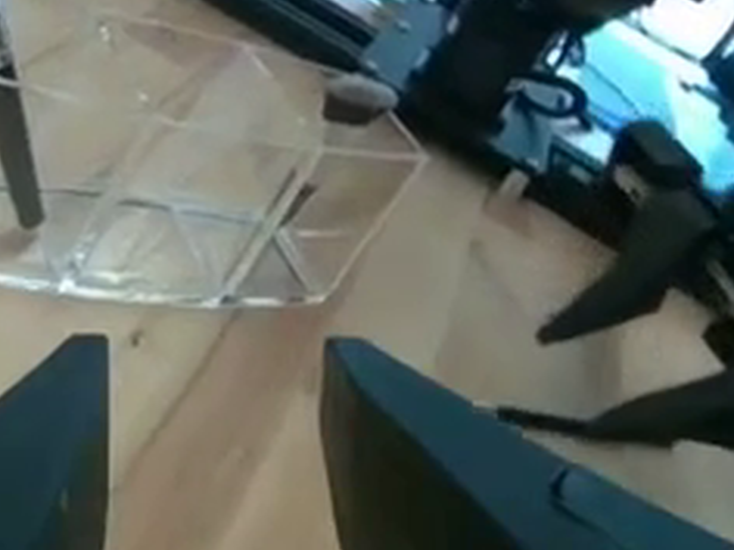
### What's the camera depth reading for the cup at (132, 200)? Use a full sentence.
The cup at (132, 200) appears at a camera distance of 41.7 cm.

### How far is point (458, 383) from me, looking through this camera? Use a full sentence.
The depth at point (458, 383) is 44.6 cm.

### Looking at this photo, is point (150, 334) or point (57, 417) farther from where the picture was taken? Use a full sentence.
Given point (150, 334) and point (57, 417), the farther one from the lens is point (150, 334).

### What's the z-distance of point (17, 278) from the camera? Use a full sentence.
Point (17, 278) has a depth from the camera of 33.9 cm.

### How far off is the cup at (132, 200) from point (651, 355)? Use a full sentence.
The 3D distance between point (651, 355) and the cup at (132, 200) comes to 29.0 cm.

